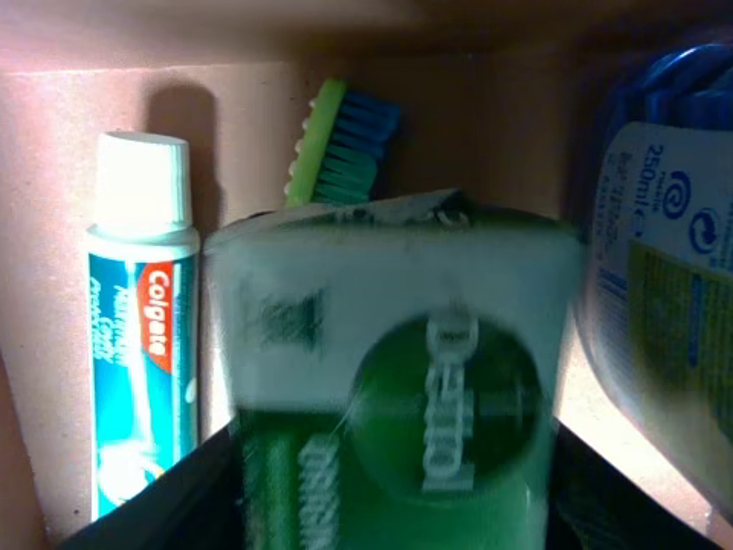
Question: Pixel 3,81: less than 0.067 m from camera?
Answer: Nope

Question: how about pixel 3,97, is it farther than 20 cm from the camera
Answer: Nope

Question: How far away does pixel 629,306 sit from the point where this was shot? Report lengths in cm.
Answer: Approx. 8.1 cm

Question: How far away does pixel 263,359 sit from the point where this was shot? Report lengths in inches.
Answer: Approx. 2.7 in

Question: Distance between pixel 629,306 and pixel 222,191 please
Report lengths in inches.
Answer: Approx. 3.5 in

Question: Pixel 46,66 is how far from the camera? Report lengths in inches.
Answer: Approx. 4.2 in

